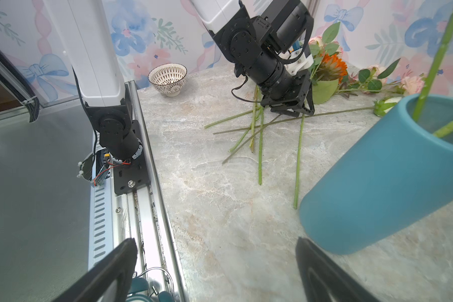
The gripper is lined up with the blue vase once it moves 154 mm right and 10 mm up.
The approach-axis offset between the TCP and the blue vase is 53 mm.
